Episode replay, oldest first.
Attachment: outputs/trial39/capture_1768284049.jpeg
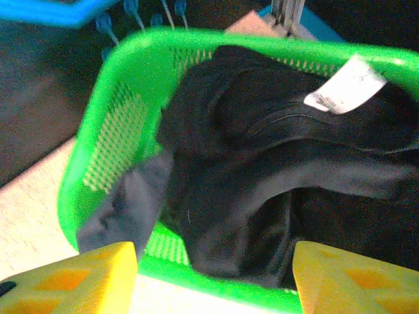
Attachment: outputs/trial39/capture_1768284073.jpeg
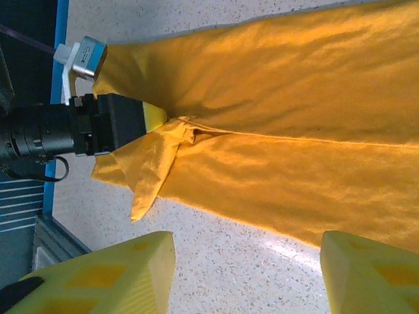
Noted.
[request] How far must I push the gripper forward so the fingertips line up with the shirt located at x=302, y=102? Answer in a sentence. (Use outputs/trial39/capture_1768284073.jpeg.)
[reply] It's 0.193 m.
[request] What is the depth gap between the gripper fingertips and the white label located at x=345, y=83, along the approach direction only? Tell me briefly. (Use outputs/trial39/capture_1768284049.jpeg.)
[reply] Roughly 0.183 m.
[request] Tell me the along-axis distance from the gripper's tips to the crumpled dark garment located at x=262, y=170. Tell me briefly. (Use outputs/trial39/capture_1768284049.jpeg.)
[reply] Close to 0.108 m.
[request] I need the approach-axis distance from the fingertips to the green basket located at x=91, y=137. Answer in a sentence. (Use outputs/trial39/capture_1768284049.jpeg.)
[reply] I'd say 0.192 m.
